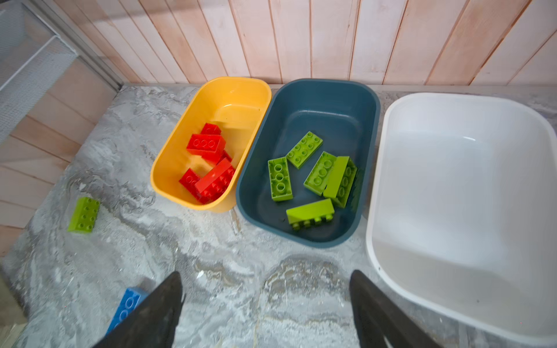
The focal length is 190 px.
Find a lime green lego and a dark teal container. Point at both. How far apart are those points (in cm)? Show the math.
Lime green lego: pixel (310, 143), depth ≈ 34.2 cm
Dark teal container: pixel (331, 108), depth ≈ 36.2 cm
Difference in the image plane ≈ 7.8 cm
Depth difference = 36.2 - 34.2 = 2.0 cm
Distance = sqrt(difference in the image plane^2 + depth difference^2) = sqrt(7.8^2 + 2.0^2) = 8.1 cm
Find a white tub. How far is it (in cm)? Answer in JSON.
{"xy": [461, 238], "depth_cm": 24.6}
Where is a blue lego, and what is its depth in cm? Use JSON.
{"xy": [134, 295], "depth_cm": 30.2}
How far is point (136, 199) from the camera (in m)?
0.414
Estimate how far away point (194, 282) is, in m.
0.310
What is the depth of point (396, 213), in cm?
27.5
